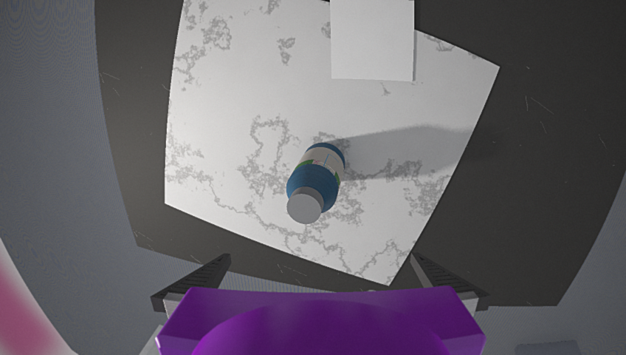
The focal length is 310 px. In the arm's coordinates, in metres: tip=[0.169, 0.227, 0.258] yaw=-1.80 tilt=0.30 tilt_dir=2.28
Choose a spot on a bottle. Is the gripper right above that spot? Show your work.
Bottle: pixel (314, 183)
Spot straight below the gripper: (353, 136)
Gap right in the picture ≈ -0.026 m
Gap up in the picture ≈ -0.017 m
Picture right, in the arm's axes = (cos(yaw), sin(yaw)) = (cos(-1.80), sin(-1.80)) = (-0.227, -0.974)
Picture up, in the arm's axes = (-sin(yaw), cos(yaw)) = (0.974, -0.227)
Move = gap right × picture right + gap up × picture up = -0.026 × (-0.227, -0.974) + (-0.017) × (0.974, -0.227) = (-0.011, 0.029) m
Goal = tip + move = (0.169, 0.227) + (-0.011, 0.029) = (0.158, 0.256) m
Length of the move = √((-0.011)² + 0.029²) = 0.031 m
Lined up (within 0.02 m)? 0.031 ≥ 0.02, so no
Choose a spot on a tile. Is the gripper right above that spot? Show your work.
Tile: pixel (372, 39)
Spot straight below the gripper: (353, 136)
Gap right in the picture ≈ 0.018 m
Gap up in the picture ≈ 0.103 m
Picture right, in the arm's axes = (cos(yaw), sin(yaw)) = (cos(-1.80), sin(-1.80)) = (-0.227, -0.974)
Picture up, in the arm's axes = (-sin(yaw), cos(yaw)) = (0.974, -0.227)
Move = gap right × picture right + gap up × picture up = 0.018 × (-0.227, -0.974) + 0.103 × (0.974, -0.227) = (0.096, -0.041) m
Goal = tip + move = (0.169, 0.227) + (0.096, -0.041) = (0.265, 0.186) m
Length of the move = √(0.096² + (-0.041)²) = 0.104 m
Lined up (within 0.02 m)? 0.104 ≥ 0.02, so no
